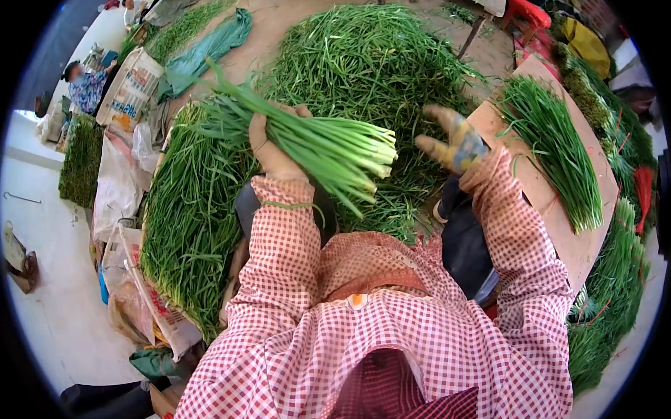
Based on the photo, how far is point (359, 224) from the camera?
790 millimetres

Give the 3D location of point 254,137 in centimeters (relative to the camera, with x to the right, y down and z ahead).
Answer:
(-12.1, -10.7, 30.2)

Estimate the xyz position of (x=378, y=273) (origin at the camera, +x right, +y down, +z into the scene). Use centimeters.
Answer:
(6.9, 10.3, 34.0)

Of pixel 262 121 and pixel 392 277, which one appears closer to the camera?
pixel 262 121

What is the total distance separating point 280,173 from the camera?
322 mm

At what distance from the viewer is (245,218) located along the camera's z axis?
386 mm

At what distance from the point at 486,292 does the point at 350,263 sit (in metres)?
0.28

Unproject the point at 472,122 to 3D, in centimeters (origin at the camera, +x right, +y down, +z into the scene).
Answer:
(29.2, -18.4, 37.8)

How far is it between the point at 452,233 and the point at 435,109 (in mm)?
239

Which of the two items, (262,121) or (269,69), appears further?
(269,69)

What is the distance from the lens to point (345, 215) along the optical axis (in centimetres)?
79.9

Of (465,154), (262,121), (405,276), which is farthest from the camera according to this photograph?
(405,276)

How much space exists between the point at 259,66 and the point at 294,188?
3.487 ft

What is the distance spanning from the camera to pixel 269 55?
947 mm

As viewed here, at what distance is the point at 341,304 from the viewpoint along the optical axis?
0.27 meters

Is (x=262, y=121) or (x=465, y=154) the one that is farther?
(x=262, y=121)

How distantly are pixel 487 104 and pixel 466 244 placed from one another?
0.32 metres

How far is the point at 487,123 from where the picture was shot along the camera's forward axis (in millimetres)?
374

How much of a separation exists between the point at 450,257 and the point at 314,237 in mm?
258

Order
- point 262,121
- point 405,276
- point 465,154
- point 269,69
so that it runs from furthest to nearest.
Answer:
point 269,69 → point 405,276 → point 262,121 → point 465,154

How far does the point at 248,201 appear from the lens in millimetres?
392

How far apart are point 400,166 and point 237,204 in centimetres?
59.3

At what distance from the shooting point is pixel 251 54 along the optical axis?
98.4 cm
